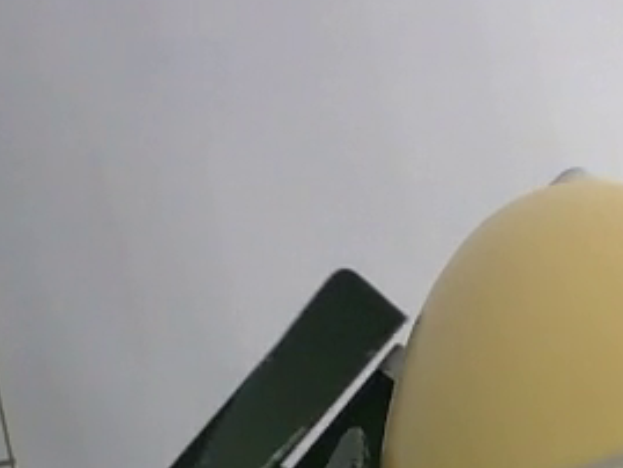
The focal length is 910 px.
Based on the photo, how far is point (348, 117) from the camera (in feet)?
2.722

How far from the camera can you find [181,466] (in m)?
0.193

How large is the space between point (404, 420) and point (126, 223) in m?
0.731

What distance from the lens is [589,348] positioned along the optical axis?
10.4cm

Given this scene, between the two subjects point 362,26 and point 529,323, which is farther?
point 362,26

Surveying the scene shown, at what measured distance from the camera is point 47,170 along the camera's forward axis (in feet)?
2.737

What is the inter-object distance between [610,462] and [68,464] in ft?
2.628

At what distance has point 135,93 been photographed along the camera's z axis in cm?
83.5

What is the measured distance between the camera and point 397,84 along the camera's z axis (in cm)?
83.0

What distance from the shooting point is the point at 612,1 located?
82.8 centimetres

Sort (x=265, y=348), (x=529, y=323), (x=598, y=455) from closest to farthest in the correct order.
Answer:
(x=598, y=455) < (x=529, y=323) < (x=265, y=348)

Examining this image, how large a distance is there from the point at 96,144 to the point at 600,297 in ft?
2.488

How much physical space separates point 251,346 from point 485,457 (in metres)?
0.736

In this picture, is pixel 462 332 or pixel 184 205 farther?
pixel 184 205

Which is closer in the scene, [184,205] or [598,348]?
[598,348]

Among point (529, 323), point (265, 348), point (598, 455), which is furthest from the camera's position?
point (265, 348)

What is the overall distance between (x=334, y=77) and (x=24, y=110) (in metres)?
0.270

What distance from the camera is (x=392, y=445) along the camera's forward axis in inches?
4.77

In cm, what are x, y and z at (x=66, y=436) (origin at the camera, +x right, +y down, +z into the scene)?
(-21.8, 18.2, 82.6)

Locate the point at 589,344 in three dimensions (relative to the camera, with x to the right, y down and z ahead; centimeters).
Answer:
(3.3, 1.3, 10.5)

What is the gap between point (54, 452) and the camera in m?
0.826

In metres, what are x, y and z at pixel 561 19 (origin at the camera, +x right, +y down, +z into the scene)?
(0.227, -0.194, 0.828)

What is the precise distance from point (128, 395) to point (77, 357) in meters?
0.055
